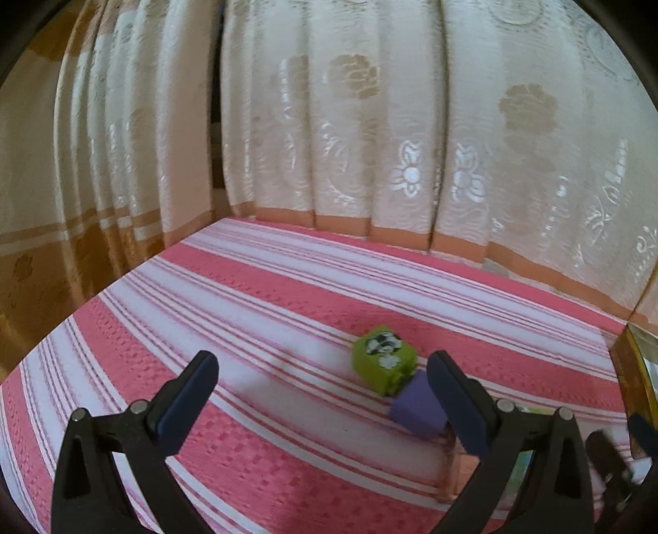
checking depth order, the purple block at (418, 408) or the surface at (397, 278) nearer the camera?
purple block at (418, 408)
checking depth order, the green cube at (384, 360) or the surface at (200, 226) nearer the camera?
green cube at (384, 360)
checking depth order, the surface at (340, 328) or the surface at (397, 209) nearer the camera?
surface at (340, 328)
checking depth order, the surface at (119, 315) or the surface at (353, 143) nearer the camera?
surface at (119, 315)
